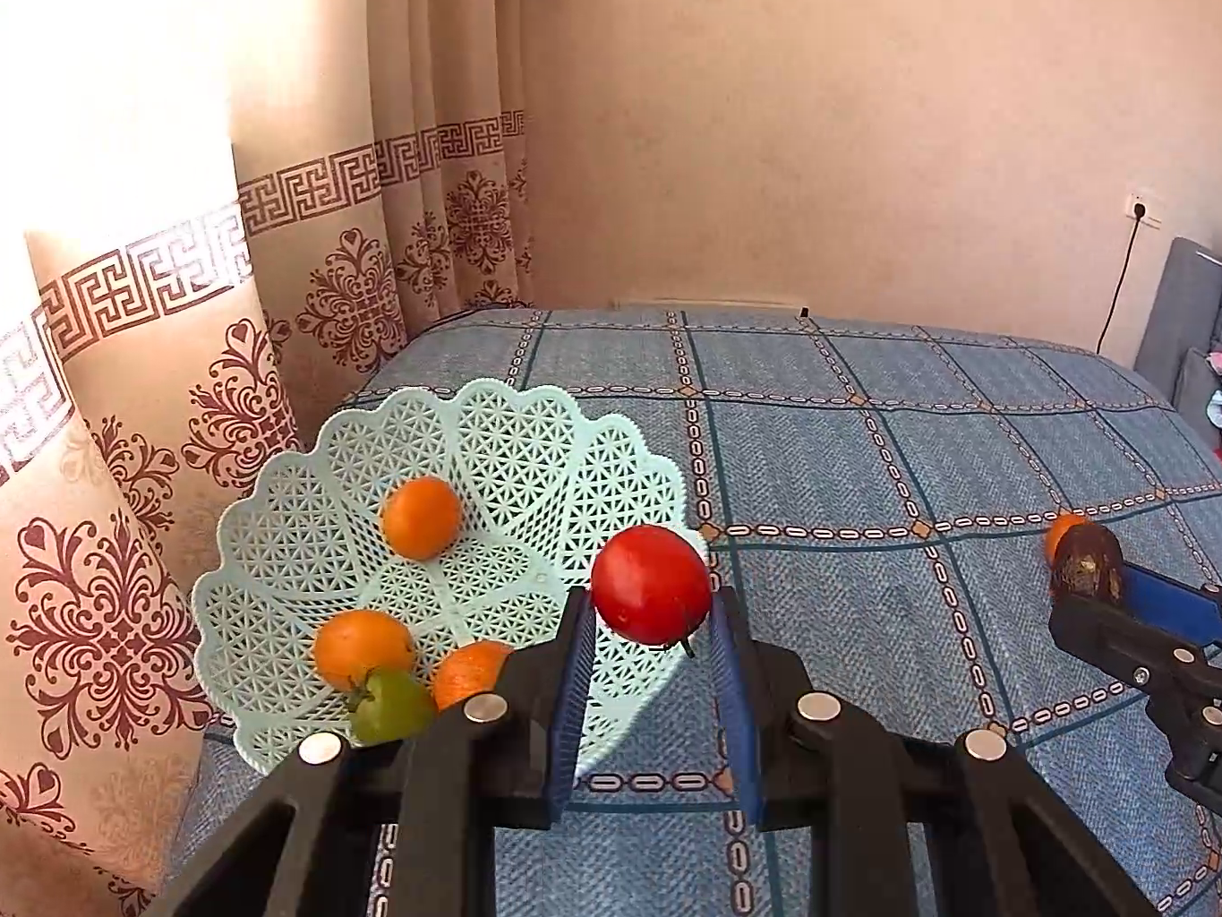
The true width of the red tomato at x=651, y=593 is 2.7 cm.
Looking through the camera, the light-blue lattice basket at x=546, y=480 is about 27.8 cm away.
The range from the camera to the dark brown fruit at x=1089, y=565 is 12.7 cm.
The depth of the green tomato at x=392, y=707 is 16.2 cm.
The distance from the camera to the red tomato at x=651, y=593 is 11.1 cm.
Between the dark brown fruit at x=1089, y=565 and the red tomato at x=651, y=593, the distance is 13.5 cm.
